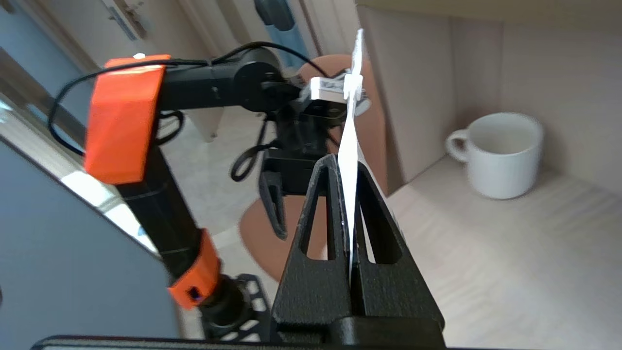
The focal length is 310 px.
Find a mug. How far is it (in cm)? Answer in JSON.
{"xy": [500, 156], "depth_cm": 40.4}
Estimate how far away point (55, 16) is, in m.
1.918
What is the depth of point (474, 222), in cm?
45.5
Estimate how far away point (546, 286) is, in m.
0.365
